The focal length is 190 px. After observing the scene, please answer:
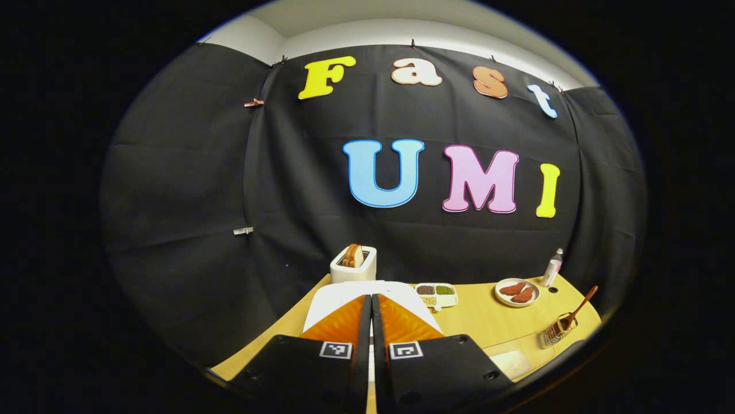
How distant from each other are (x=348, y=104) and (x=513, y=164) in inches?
30.89

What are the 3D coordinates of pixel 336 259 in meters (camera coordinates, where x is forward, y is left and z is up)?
(0.596, 0.109, -0.189)

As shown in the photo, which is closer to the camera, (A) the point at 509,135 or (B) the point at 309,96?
(A) the point at 509,135

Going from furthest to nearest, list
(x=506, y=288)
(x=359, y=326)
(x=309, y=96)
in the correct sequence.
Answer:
(x=309, y=96), (x=506, y=288), (x=359, y=326)

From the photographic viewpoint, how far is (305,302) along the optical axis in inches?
21.27

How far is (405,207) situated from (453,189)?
0.216m

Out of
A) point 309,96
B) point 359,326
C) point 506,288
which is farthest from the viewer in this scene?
point 309,96

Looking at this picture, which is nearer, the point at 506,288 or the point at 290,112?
the point at 506,288

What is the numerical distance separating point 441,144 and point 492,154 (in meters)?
0.230

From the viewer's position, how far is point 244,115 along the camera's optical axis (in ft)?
2.109

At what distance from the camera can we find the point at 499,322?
0.360m

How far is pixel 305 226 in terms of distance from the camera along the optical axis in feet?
2.630

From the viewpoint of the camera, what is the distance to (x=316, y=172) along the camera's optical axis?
765 mm

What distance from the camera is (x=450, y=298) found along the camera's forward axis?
0.540 m

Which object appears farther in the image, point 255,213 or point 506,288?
point 255,213

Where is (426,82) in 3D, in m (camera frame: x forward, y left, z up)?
(0.594, -0.255, 0.640)

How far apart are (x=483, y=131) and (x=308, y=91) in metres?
0.846

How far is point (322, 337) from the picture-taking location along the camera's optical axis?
80 mm

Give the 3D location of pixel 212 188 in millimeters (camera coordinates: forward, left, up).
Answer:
(558, 657, 100)

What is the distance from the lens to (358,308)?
12.2cm

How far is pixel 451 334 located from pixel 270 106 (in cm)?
131.9

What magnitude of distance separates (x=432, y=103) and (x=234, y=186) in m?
0.967

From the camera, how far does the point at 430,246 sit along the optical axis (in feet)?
2.378
